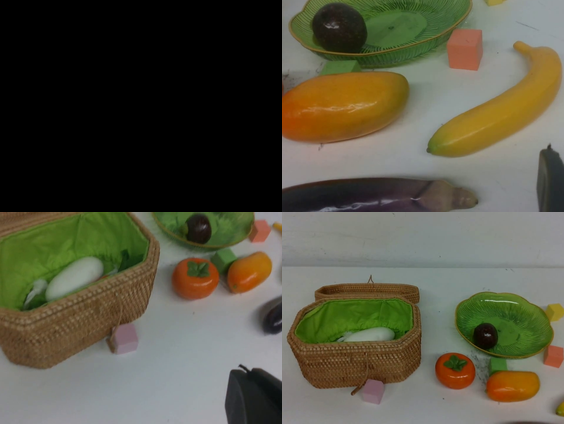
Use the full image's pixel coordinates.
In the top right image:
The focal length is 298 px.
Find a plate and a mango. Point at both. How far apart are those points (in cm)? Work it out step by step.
Plate: pixel (445, 7), depth ≈ 45.4 cm
Mango: pixel (340, 106), depth ≈ 25.9 cm
Offset in the image plane ≈ 16.4 cm
Depth offset = 45.4 − 25.9 = 19.5 cm
Total distance = √(offset in the image plane² + depth offset²) = √(16.4² + 19.5²) = 25.5 cm
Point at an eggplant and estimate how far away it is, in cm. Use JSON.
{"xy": [356, 195], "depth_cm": 21.0}
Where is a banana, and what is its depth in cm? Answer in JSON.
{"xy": [505, 113], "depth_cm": 26.2}
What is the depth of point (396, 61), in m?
0.360
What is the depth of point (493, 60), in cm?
36.8
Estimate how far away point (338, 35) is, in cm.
35.8
